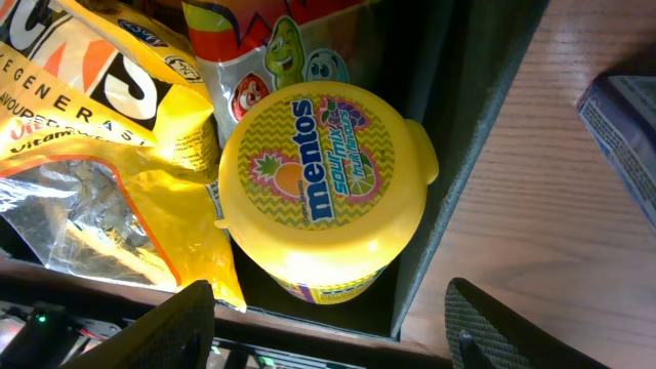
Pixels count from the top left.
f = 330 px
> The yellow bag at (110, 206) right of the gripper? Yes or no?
no
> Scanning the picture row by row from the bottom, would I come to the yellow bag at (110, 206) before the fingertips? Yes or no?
no
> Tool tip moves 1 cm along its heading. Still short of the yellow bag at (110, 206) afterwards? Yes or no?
yes
